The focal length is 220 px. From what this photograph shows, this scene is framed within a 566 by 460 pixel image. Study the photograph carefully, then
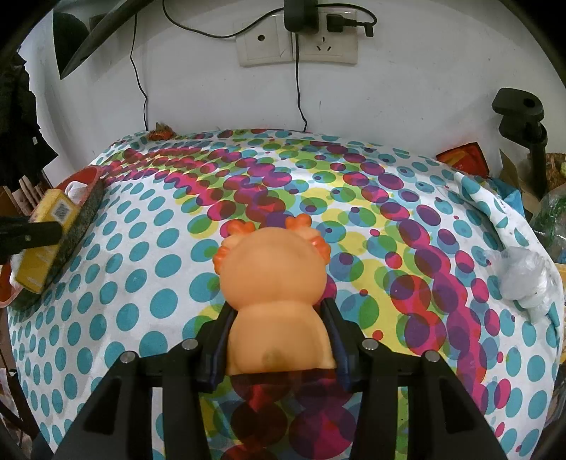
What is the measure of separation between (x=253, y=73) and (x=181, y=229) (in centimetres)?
25.6

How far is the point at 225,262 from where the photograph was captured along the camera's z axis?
0.103 meters

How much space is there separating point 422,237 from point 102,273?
0.981 ft

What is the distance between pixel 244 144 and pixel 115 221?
8.26 inches

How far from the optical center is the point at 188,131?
37.7 cm

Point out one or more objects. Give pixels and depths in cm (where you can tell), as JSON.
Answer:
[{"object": "yellow box", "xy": [41, 263]}, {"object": "red basket", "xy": [81, 177]}, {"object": "small orange wrapper", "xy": [160, 132], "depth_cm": 37.4}, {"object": "orange rubber animal toy", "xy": [272, 283], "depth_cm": 8.9}, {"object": "black clamp stand", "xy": [523, 116]}]

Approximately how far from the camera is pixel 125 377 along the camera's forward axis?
1.96 inches

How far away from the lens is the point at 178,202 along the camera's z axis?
0.217m

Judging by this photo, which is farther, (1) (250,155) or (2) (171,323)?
(1) (250,155)

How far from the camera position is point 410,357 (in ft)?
0.219

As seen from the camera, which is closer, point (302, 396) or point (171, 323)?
point (302, 396)

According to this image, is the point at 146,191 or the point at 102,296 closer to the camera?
the point at 102,296

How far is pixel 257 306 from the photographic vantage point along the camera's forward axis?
0.087 meters

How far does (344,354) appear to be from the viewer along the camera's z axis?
0.229 feet

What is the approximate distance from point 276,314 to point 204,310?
73 millimetres

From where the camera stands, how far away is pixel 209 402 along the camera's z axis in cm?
9.5

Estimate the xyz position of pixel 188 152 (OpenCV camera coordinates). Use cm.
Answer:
(-14.4, -14.6, 30.3)

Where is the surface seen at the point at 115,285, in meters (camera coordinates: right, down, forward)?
(-0.146, 0.036, 0.152)
